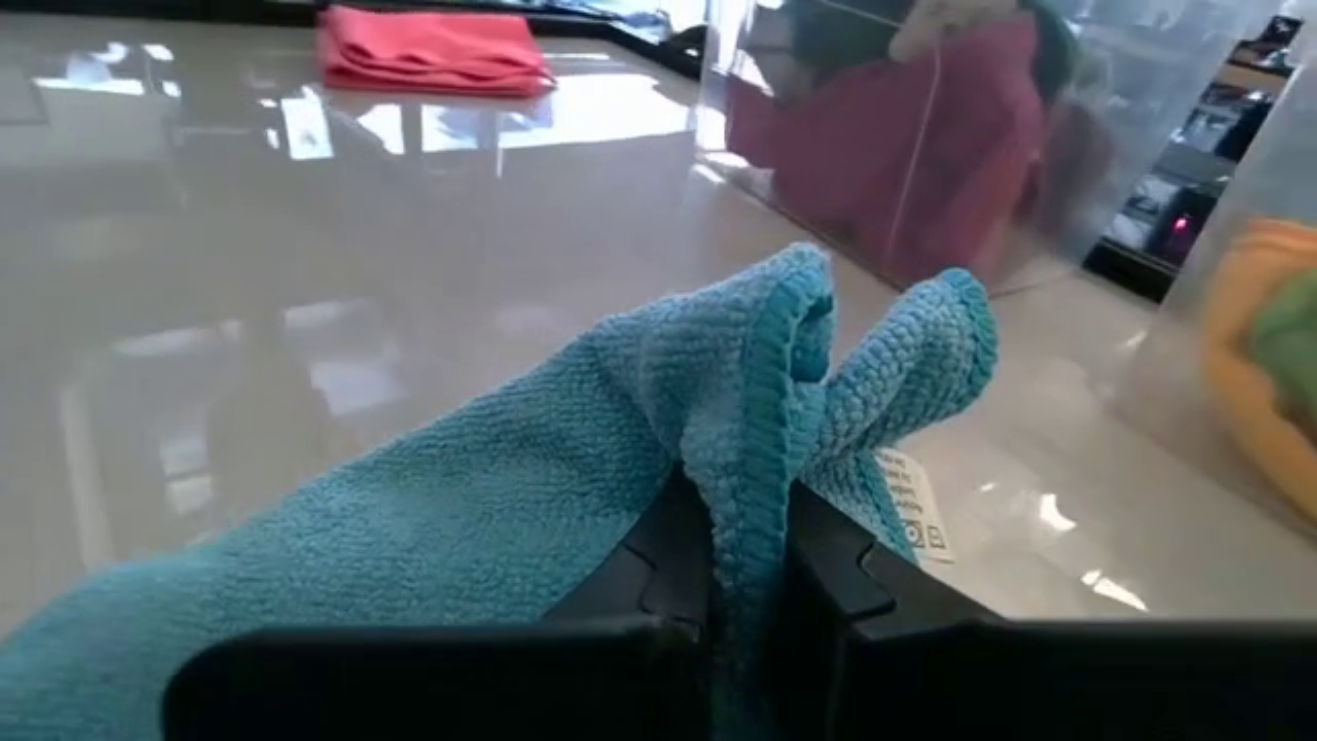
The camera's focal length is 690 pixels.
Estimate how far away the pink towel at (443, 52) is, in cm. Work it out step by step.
True span ≈ 15.9 cm
Edges: (319, 47), (541, 57)
Span in pixels = √((541 − 319)² + (57 − 47)²) = 222 px
Depth = focal length × true span ÷ span in pixels = 690 × 15.9 ÷ 222 = 49.4 cm
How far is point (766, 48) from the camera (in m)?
0.373
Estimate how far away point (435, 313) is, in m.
0.254
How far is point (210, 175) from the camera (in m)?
0.311
